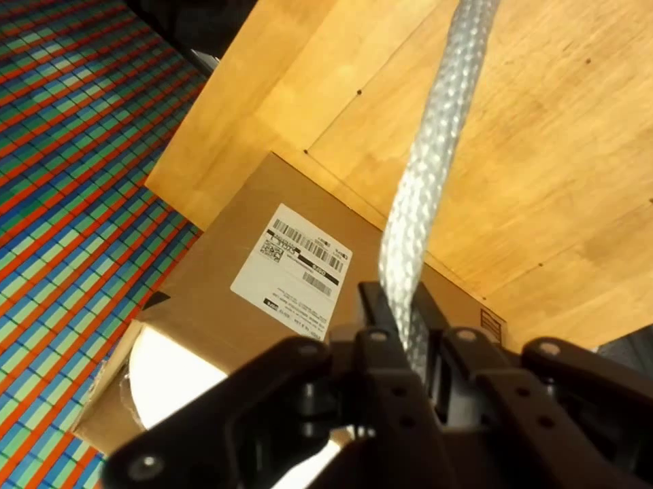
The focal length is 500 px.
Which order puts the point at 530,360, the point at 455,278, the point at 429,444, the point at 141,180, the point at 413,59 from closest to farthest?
the point at 429,444
the point at 530,360
the point at 413,59
the point at 455,278
the point at 141,180

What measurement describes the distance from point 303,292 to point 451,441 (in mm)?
408

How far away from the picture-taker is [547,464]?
0.078 metres

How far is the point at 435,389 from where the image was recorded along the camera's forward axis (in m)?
0.135

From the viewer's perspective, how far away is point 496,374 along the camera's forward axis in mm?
105

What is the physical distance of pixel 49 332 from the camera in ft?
2.570

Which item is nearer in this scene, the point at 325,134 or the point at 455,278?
the point at 325,134

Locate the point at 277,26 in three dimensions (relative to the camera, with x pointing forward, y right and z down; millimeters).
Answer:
(537, -54, -236)

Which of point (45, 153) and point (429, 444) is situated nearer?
point (429, 444)

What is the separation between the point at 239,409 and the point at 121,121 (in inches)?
44.83

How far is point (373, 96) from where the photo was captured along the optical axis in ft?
1.826

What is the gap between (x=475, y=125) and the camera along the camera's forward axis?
0.546 meters

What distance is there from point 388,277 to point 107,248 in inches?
34.66

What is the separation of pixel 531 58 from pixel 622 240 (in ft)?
0.780

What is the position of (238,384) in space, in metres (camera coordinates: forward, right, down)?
(0.105, -0.019, 0.030)

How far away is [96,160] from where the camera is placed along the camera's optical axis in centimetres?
100.3

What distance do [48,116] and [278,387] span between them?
3.520 ft

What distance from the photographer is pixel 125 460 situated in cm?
8.3

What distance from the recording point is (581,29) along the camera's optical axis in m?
0.470

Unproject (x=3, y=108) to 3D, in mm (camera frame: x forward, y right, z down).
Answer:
(923, -615, -260)

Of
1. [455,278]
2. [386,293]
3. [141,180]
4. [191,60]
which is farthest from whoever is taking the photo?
[191,60]

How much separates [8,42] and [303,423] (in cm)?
119.0

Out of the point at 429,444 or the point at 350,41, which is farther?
the point at 350,41
